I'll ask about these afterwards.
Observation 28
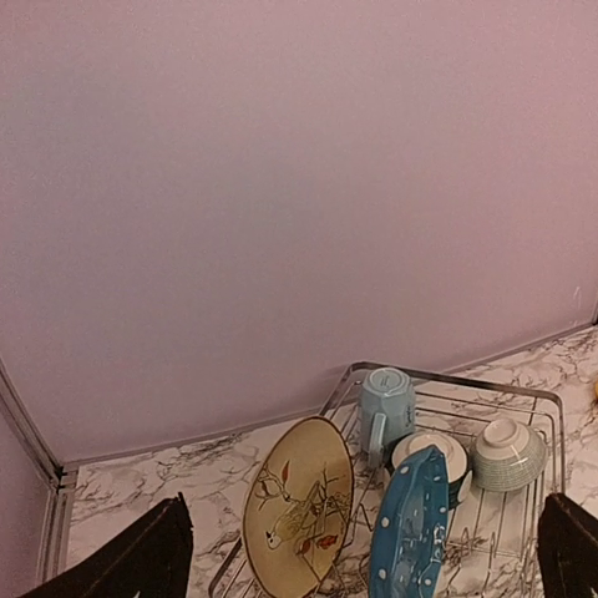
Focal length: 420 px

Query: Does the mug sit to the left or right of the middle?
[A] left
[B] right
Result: B
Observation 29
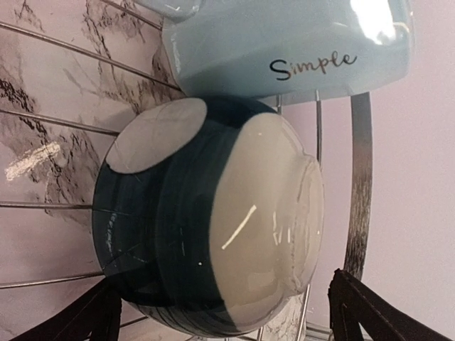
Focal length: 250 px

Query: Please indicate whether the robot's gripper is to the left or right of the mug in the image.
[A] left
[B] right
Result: A
